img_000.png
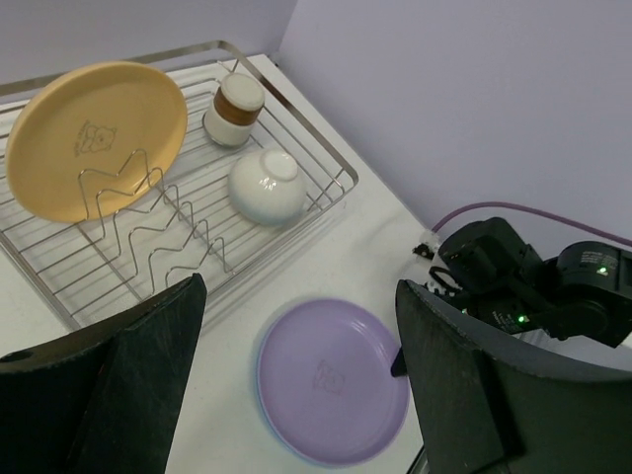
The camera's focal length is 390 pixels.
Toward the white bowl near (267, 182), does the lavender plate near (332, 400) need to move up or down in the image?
up
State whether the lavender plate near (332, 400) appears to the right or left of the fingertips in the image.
right
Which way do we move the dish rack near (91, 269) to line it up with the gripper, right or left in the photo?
right
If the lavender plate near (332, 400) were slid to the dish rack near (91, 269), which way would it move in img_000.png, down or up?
up
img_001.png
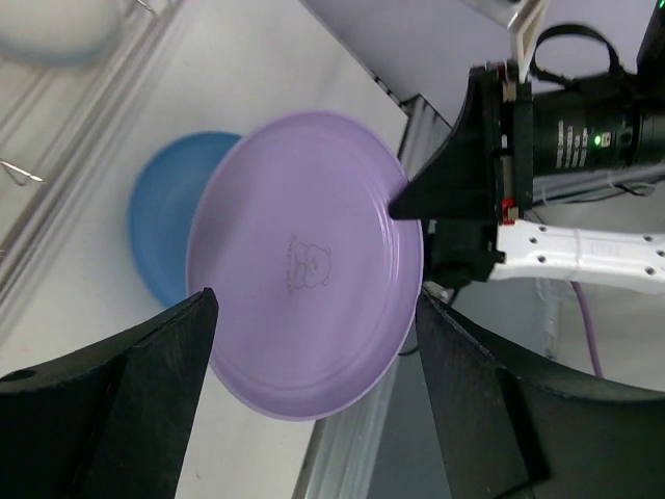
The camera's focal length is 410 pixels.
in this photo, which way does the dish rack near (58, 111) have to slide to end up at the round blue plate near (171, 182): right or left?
right
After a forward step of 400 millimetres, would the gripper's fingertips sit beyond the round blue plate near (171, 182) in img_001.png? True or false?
true
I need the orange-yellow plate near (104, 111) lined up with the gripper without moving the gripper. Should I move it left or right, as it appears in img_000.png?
right
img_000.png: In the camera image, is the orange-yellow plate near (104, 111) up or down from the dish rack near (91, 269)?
up
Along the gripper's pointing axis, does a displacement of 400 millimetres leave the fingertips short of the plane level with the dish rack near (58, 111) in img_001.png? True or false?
false
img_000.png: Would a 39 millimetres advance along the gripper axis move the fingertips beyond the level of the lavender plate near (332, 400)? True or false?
false
